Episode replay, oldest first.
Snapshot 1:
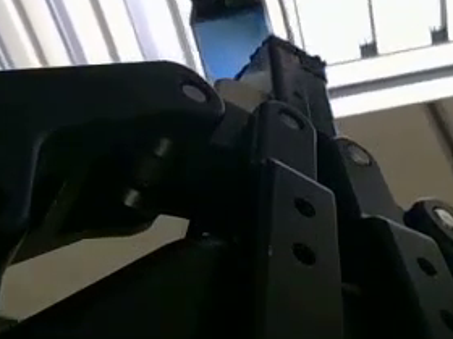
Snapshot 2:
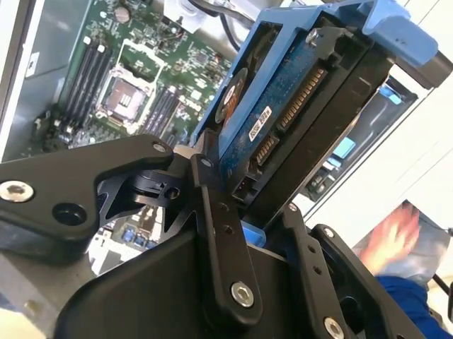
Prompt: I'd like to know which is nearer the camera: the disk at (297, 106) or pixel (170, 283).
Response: pixel (170, 283)

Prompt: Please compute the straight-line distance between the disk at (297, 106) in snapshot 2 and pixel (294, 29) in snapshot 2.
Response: 0.039 m

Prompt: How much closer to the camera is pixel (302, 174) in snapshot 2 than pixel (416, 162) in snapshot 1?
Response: 1.124 m

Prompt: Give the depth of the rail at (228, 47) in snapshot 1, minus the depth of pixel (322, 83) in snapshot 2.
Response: 0.079 m

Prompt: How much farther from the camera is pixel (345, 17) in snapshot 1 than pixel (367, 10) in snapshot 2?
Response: 0.244 m

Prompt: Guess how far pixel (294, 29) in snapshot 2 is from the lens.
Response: 0.116 m

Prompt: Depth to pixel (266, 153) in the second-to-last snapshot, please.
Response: 0.106 m

